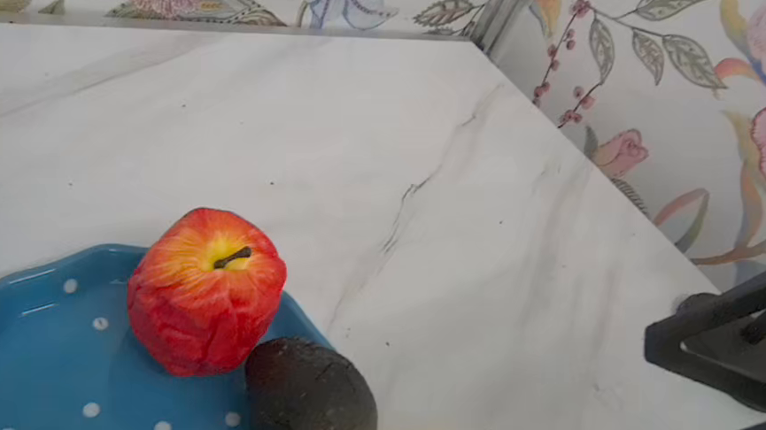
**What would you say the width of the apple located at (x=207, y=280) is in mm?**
64 mm

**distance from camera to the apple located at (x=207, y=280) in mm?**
263 mm

